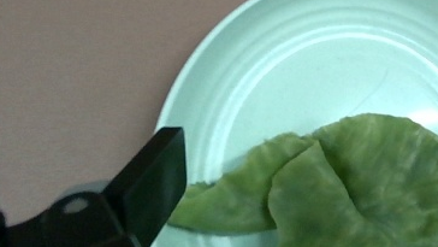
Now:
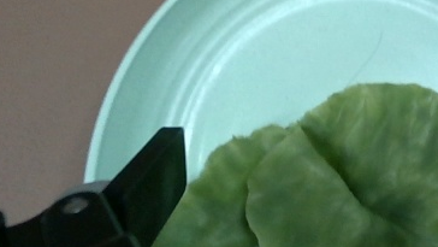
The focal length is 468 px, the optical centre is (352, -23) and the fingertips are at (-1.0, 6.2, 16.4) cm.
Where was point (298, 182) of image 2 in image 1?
[312, 185]
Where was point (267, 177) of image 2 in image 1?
[289, 178]
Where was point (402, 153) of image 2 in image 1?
[391, 173]
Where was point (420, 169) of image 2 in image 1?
[402, 187]
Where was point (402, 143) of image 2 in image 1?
[392, 165]
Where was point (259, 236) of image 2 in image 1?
[277, 223]
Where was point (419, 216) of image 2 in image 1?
[397, 225]
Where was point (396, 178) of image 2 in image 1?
[383, 192]
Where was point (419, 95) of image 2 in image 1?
[410, 128]
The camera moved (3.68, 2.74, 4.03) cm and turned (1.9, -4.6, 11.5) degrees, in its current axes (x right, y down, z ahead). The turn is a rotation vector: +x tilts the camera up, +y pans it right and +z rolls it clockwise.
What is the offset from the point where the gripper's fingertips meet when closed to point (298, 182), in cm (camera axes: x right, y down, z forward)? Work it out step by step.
In image 1: (312, 185)
Lens distortion: small
With the camera's turn undone = (312, 185) rotated by (-1.9, 4.6, -11.5) degrees = (394, 204)
Shift in x = 394 − 298 = 96 px
Pixels from centre = 394 − 352 = 42 px
Depth = (focal length × move right − pixels from centre × move ahead) ÷ shift = (468 × 3.68 − 42 × 4.03) ÷ 96 = (1722.24 − 169.26) ÷ 96 = 1552.98 ÷ 96 = 16.2 cm
Right of the camera = (x − centre x) × depth ÷ focal length = (298 − 352) × 16.2 ÷ 468 = -1.9 cm
Down from the camera = (y − centre y) × depth ÷ focal length = (182 − (-23)) × 16.2 ÷ 468 = 7.1 cm
From the fingertips = (right, down, depth) − fingertips = (-1.9, 7.1, 16.2) − (-1.0, 6.2, 16.4) = (-0.9, 0.9, -0.2) cm
Would the fingertips close on that exact spot? yes
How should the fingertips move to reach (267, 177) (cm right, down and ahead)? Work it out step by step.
In image 1: (289, 178)
Lens distortion: small
With the camera's turn undone = (289, 178) rotated by (-1.9, 4.6, -11.5) degrees = (369, 201)
Shift in x = 369 − 267 = 102 px
Pixels from centre = 369 − 352 = 17 px
Depth = (focal length × move right − pixels from centre × move ahead) ÷ shift = (468 × 3.68 − 17 × 4.03) ÷ 102 = (1722.24 − 68.51) ÷ 102 = 1653.73 ÷ 102 = 16.2 cm
Right of the camera = (x − centre x) × depth ÷ focal length = (267 − 352) × 16.2 ÷ 468 = -2.9 cm
Down from the camera = (y − centre y) × depth ÷ focal length = (177 − (-23)) × 16.2 ÷ 468 = 6.9 cm
From the fingertips = (right, down, depth) − fingertips = (-2.9, 6.9, 16.2) − (-1.0, 6.2, 16.4) = (-1.9, 0.7, -0.2) cm
Would the fingertips close on that exact spot? yes
